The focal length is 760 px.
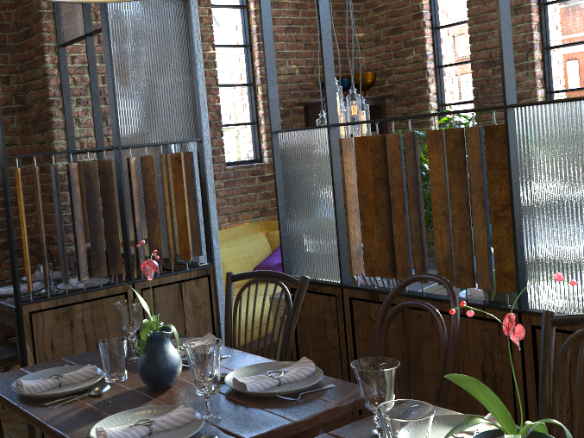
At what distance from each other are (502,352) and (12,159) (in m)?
3.41

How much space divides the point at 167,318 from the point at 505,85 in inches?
72.9

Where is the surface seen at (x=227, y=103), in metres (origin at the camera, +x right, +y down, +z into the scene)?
(-0.51, -0.91, 5.93)

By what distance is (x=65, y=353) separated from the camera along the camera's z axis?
10.2ft

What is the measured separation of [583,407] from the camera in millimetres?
2224

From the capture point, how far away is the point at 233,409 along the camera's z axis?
1933 millimetres

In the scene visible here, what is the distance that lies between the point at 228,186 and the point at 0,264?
1.88m

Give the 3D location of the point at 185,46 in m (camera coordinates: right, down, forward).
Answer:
(-0.49, -0.80, 3.46)

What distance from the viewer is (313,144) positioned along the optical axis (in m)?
2.92

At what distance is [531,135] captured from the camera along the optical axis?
88.3 inches

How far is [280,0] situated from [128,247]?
346 centimetres

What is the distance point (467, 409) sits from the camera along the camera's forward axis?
2526mm

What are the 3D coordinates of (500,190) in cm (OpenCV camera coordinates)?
(61, -9, 233)

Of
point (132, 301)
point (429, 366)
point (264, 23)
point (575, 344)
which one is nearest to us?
point (575, 344)

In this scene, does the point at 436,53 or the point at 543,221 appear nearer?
the point at 543,221

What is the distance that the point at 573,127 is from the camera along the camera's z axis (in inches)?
84.6

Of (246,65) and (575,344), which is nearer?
(575,344)

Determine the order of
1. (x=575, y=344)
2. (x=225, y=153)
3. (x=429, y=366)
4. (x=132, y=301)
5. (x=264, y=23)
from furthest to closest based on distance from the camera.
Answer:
(x=225, y=153)
(x=264, y=23)
(x=429, y=366)
(x=132, y=301)
(x=575, y=344)

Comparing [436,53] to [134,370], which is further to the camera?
[436,53]

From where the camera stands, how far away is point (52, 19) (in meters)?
4.46

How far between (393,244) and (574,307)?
0.65m

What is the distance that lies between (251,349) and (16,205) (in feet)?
8.47

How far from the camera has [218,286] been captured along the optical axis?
3913mm
